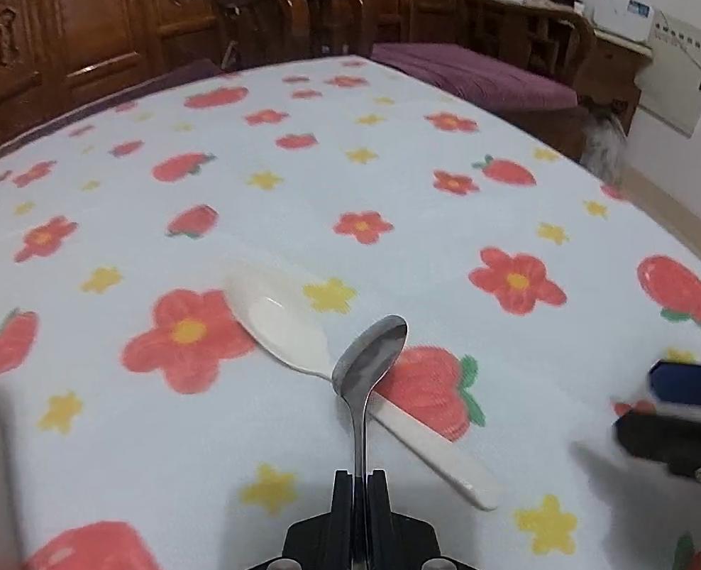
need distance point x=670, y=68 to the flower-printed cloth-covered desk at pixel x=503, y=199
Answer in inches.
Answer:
~60 in
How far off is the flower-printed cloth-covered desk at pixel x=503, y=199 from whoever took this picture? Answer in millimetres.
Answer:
~310 mm
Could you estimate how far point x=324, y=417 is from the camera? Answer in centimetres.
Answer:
~17 cm
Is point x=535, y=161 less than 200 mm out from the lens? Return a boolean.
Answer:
False
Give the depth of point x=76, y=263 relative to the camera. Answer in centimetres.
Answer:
~25 cm
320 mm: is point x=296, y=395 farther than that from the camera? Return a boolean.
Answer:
False
